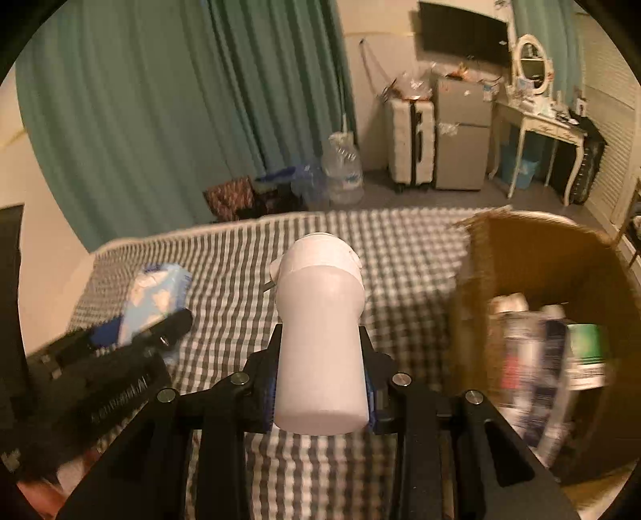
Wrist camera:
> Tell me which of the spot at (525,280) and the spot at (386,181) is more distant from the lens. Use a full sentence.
Comparing the spot at (386,181) and the spot at (525,280), the more distant object is the spot at (386,181).
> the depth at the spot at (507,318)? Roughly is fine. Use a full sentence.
Judging by eye, the spot at (507,318) is 15 centimetres from the camera.
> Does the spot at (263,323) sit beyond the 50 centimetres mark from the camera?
no
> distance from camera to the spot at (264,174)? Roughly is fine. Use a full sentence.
The spot at (264,174) appears at a camera distance of 202 centimetres.
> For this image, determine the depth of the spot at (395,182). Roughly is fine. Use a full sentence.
The distance between the lens and the spot at (395,182) is 157 centimetres.
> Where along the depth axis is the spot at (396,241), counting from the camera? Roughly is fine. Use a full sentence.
Along the camera's viewing axis, the spot at (396,241) is 39 centimetres out.
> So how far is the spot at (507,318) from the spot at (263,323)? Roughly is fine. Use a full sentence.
The spot at (507,318) and the spot at (263,323) sit about 30 centimetres from each other.
